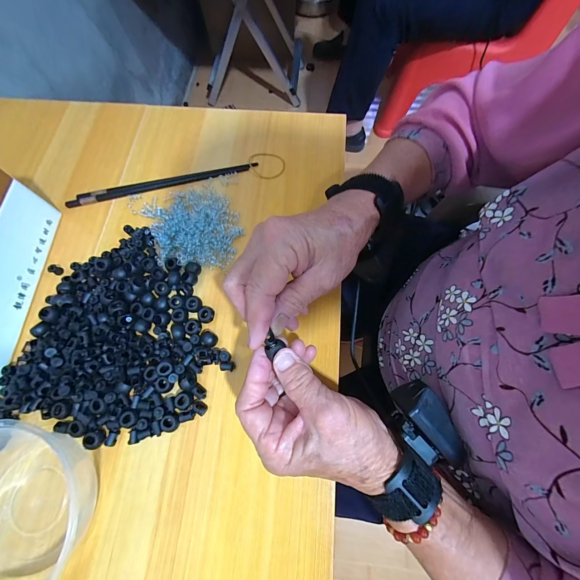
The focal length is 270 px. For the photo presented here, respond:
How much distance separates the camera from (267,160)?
0.369 meters

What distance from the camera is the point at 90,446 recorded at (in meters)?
0.249

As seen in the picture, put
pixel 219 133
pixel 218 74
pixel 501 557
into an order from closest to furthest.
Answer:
pixel 501 557, pixel 219 133, pixel 218 74

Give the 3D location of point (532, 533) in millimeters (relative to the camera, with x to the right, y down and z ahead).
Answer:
(176, 178, 195)

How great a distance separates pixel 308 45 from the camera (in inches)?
47.25

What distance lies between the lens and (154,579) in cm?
22.7

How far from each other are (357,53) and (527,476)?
88.3 centimetres

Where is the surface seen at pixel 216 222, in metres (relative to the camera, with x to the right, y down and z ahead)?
(-0.090, -0.083, 0.327)

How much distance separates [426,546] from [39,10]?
0.993m

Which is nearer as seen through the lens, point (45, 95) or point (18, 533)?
point (18, 533)

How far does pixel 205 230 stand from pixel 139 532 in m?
0.299

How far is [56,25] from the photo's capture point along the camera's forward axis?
0.563 meters

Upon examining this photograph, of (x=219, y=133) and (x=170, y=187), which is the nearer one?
(x=170, y=187)

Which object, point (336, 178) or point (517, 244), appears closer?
point (517, 244)

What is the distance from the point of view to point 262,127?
0.388 m

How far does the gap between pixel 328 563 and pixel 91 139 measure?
0.586 meters

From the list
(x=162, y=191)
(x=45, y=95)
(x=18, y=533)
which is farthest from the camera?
(x=45, y=95)

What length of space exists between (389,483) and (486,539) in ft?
0.259

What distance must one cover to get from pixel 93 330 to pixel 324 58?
1.467 metres

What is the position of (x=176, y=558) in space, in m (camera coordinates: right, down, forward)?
(-0.097, 0.231, 0.231)

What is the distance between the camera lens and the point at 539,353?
0.198 metres

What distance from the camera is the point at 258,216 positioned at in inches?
13.40

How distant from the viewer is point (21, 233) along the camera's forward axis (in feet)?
0.994
